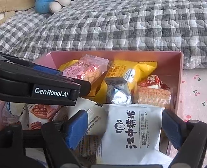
- Which of the pink packet at pixel (88,69) and the white packet at pixel (134,133) is the camera farther from? Use a full sentence.
- Of the pair the pink packet at pixel (88,69) and the white packet at pixel (134,133), the one farther out is the pink packet.
- Okay, pixel (120,14) versus pixel (122,65): which one's closer to the camera? Use a full sentence.
- Comparing pixel (120,14) and pixel (122,65), the smaller distance from the camera belongs to pixel (122,65).
- Depth ordering question: pixel (58,98) in front of pixel (76,9) relative to the camera?
- Yes
- What's the front-to-back distance from pixel (180,134) to pixel (198,43), relative to the camera? Use centimetres. Use a full sentence.
- Taking pixel (180,134) as the reference, pixel (198,43) is farther away by 18.1 cm.
- Along the viewing direction, how far away is pixel (76,166)? Use centimetres. Use a full sentence.
- From where the picture was taken, pixel (76,166) is about 6.1 cm away.
- Between the pink packet at pixel (88,69) and the white packet at pixel (134,133), what's the distance? Use centimetres. Use a full sentence.
- Going straight from the pink packet at pixel (88,69) to the white packet at pixel (134,133) covers 12.3 cm.
- How far is it from pixel (120,14) over to pixel (180,134)? Use centimetres. Use a full sentence.
- The actual distance between pixel (120,14) and pixel (180,134) is close to 33.5 cm.
- Estimate the true distance between pixel (58,98) and pixel (76,166). Use centimetres. Tell me briefly.
- Straight-line distance, pixel (58,98) to pixel (76,166): 7.2 cm.
